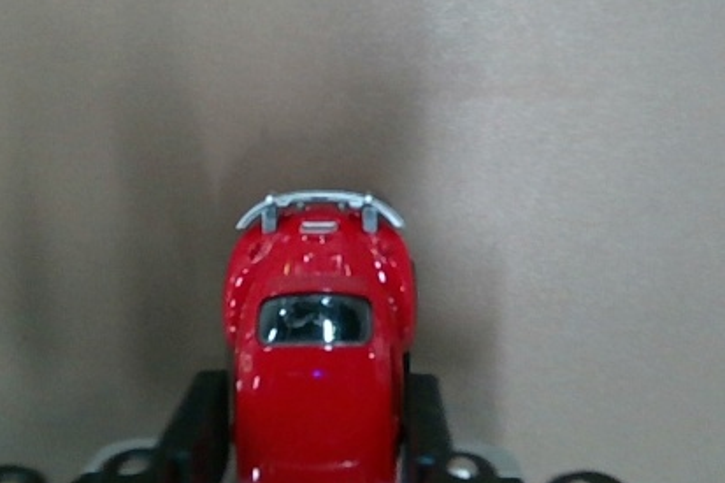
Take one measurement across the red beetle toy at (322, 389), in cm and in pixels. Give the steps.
True span ≈ 3.4 cm
Edge pixels: (236, 389), (402, 389)
Span in pixels = 402 − 236 = 166 px
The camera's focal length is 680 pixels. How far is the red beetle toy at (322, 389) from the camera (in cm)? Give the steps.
Distance = focal length × true span / span in pixels = 680 × 3.4 / 166 = 13.9 cm
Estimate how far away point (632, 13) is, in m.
0.17
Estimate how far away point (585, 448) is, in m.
0.18
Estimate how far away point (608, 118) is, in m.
0.17
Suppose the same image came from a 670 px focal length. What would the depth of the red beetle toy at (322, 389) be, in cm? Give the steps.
Distance = focal length × true span / span in pixels = 670 × 3.4 / 166 = 13.7 cm
